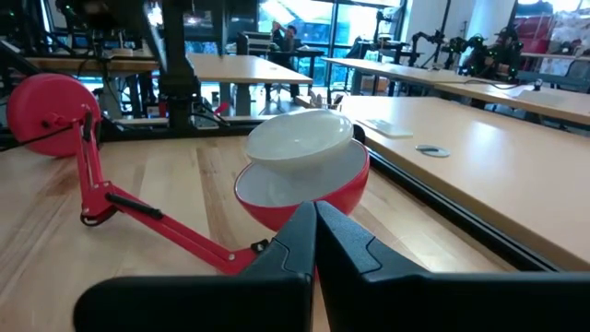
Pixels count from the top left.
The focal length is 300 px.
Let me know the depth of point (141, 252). around 0.331 meters
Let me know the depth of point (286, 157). around 0.224 meters
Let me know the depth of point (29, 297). around 0.267 meters
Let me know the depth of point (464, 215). around 0.423 meters
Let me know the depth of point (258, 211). around 0.233 meters
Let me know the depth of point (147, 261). around 0.318 meters
